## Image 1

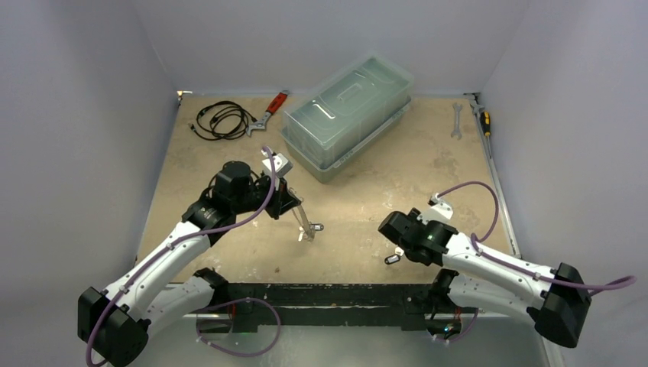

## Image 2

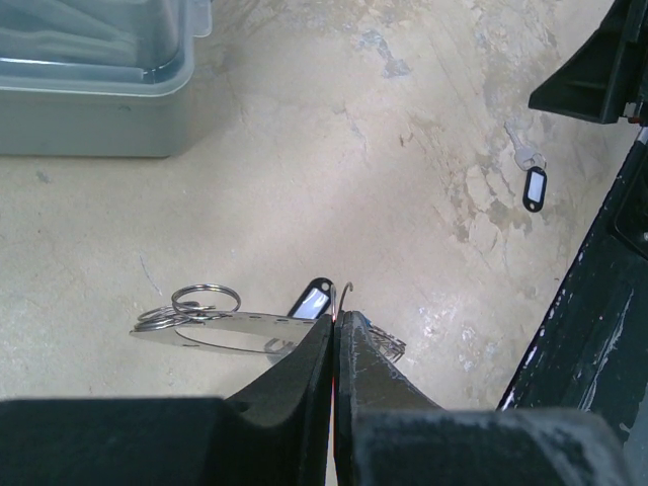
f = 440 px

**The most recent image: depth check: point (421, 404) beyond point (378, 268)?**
no

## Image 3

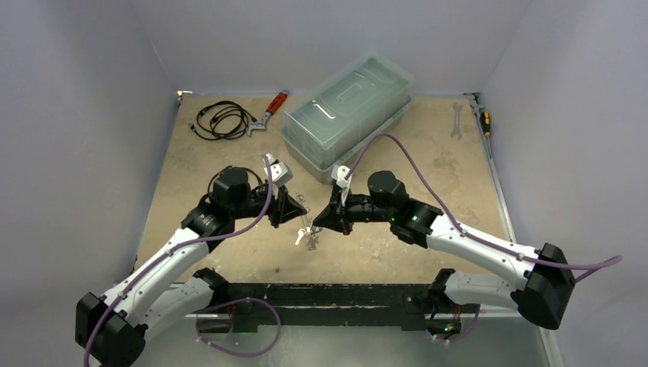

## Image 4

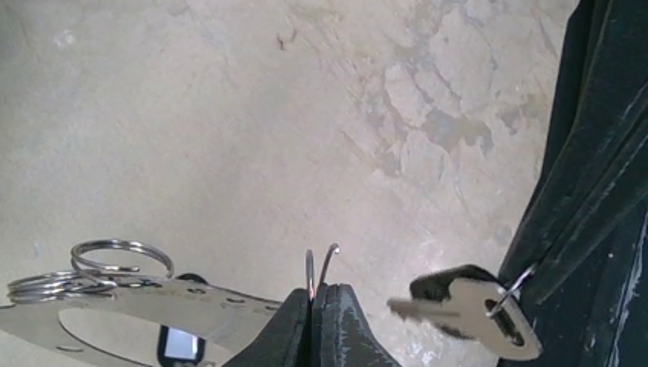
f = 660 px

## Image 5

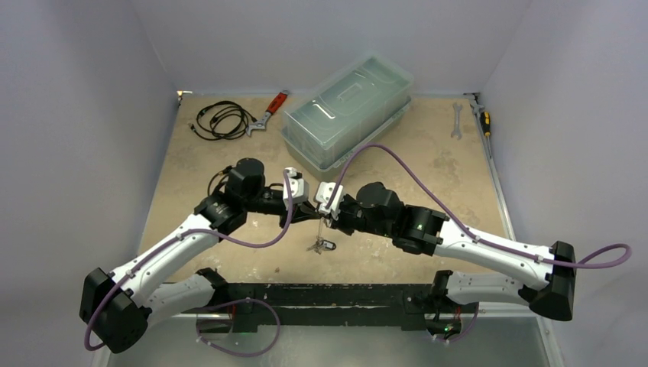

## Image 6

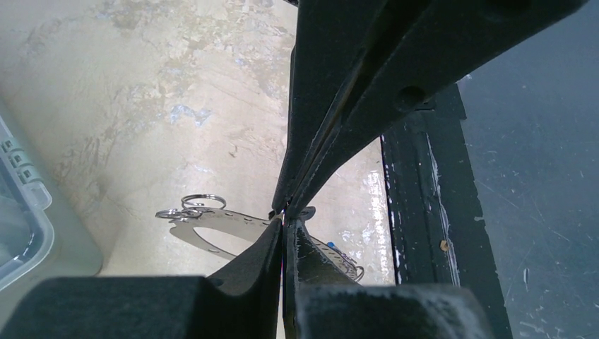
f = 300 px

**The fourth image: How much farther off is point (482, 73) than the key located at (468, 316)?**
27.5 centimeters

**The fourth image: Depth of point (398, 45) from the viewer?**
42.1 centimeters

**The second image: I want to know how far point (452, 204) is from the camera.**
38.0 centimeters

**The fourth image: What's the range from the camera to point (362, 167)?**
38.1 centimeters

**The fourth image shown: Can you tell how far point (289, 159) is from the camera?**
37.0 centimeters

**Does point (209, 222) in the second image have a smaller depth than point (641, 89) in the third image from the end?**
no

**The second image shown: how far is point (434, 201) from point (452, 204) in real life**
1.7 centimeters

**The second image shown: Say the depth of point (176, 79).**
23.5 centimeters

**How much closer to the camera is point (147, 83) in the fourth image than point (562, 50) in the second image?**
10.3 centimeters

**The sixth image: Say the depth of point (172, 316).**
3.1 centimeters

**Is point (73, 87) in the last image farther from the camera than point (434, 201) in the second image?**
yes

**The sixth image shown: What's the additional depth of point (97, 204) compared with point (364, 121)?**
26.9 centimeters

